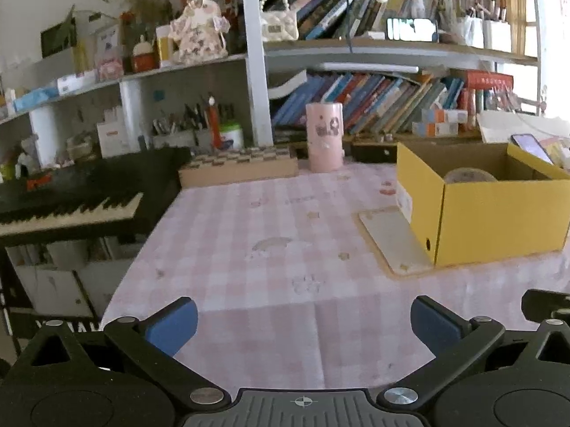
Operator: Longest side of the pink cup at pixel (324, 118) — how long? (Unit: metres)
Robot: 0.169 m
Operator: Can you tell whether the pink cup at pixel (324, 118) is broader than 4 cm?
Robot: Yes
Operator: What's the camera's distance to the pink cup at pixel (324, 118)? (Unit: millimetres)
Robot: 760 mm
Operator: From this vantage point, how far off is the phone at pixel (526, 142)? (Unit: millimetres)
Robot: 753 mm
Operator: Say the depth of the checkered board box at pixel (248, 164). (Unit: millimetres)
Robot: 774 mm
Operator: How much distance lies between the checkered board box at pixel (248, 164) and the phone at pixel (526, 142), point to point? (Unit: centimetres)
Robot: 75.3 cm
